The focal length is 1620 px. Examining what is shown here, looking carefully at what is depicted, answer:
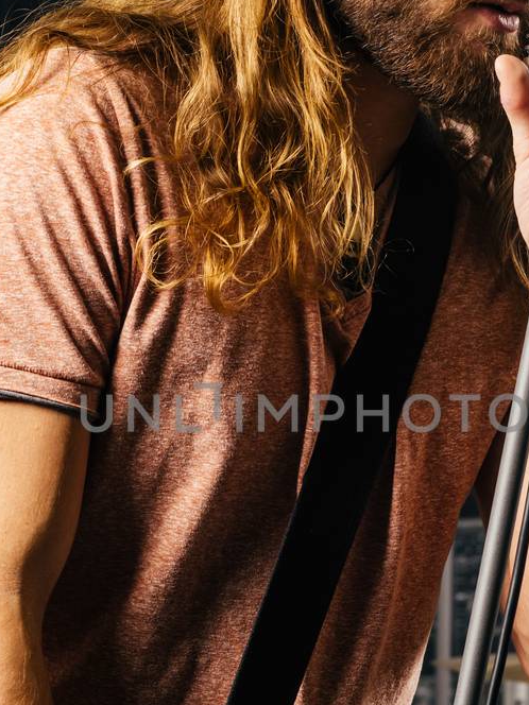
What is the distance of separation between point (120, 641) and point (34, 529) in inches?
7.6

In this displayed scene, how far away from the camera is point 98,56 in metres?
1.56

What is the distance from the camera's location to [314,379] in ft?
5.08

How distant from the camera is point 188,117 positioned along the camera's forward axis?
5.12 feet

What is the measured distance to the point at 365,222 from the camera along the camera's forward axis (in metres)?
1.62

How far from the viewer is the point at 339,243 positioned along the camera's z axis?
1599mm

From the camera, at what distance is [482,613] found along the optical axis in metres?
1.04

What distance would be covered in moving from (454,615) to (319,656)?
2.14 meters

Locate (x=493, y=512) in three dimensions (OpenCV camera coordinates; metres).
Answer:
(0.15, 0.11, 1.07)

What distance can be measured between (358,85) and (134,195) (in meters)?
0.36

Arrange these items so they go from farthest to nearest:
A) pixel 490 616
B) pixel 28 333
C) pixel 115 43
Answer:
pixel 115 43 → pixel 28 333 → pixel 490 616

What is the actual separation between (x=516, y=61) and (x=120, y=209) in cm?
38

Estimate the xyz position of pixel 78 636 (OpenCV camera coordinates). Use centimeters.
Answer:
(-17, 26, 147)

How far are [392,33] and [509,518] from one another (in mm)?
694

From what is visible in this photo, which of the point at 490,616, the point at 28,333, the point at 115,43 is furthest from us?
the point at 115,43

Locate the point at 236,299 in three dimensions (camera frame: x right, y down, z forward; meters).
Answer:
(-0.03, -0.05, 1.50)

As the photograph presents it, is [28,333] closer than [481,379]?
Yes

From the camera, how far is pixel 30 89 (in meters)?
1.49

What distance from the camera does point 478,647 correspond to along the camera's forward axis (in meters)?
1.05

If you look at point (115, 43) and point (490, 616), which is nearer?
point (490, 616)

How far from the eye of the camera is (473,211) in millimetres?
1762

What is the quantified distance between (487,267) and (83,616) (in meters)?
0.59

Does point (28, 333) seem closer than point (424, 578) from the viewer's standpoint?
Yes
